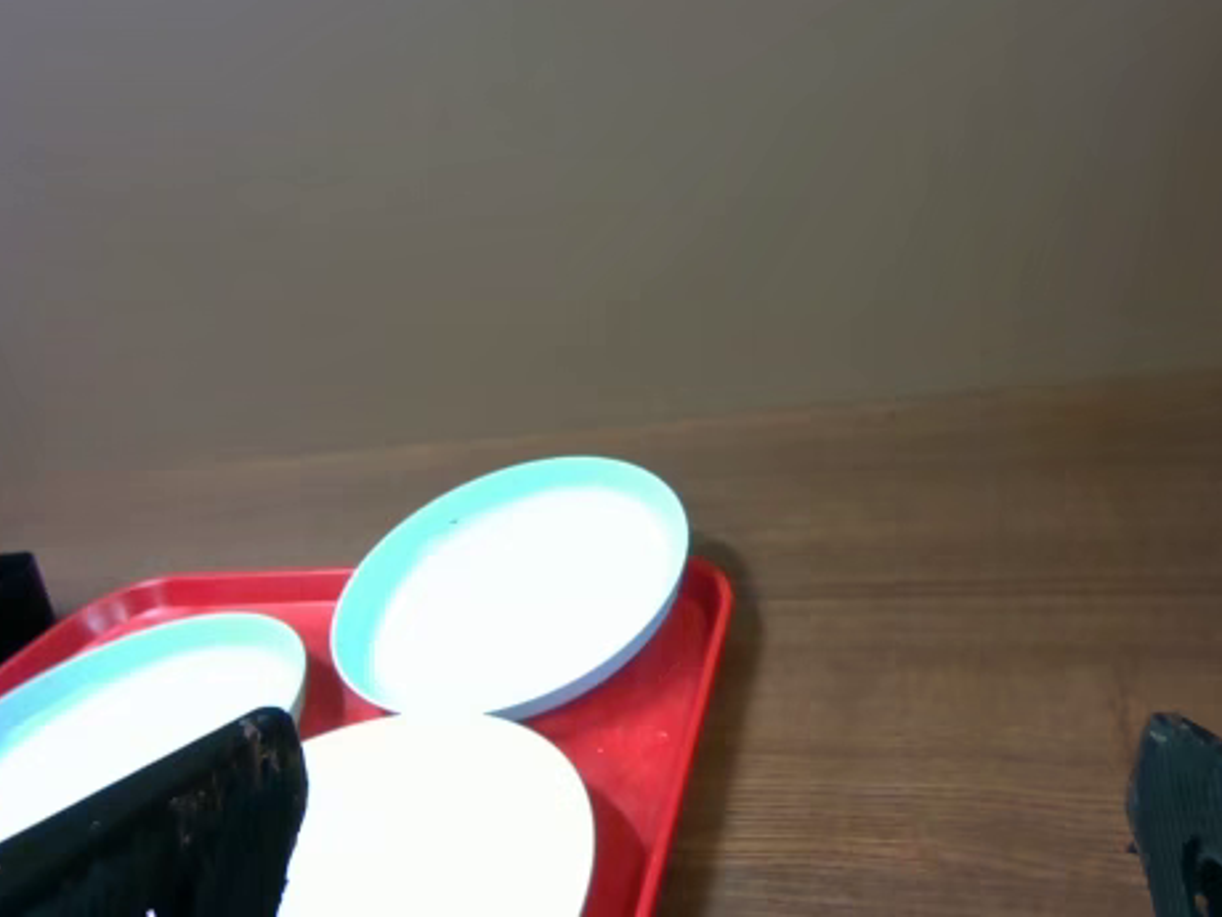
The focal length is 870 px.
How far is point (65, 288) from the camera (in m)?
0.69
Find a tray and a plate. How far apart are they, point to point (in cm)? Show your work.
Tray: pixel (628, 729), depth ≈ 36.1 cm
Plate: pixel (508, 594), depth ≈ 45.7 cm
Difference across the image ≈ 8.3 cm
Depth difference = 45.7 − 36.1 = 9.6 cm
Distance = √(difference across the image² + depth difference²) = √(8.3² + 9.6²) = 12.7 cm
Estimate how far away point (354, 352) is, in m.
0.67
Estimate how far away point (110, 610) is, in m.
0.51
